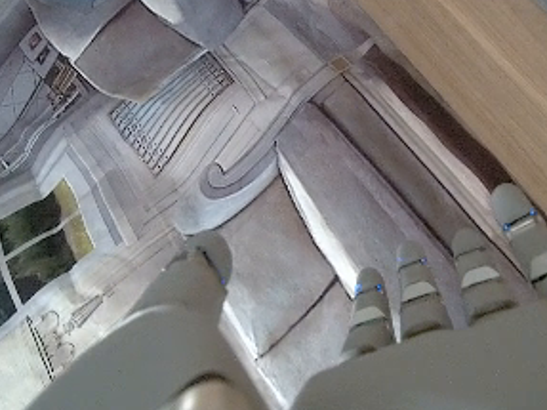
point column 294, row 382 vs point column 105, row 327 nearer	point column 294, row 382
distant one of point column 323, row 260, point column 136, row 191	point column 136, row 191
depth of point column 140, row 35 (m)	0.78
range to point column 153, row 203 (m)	0.67
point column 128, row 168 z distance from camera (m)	0.72
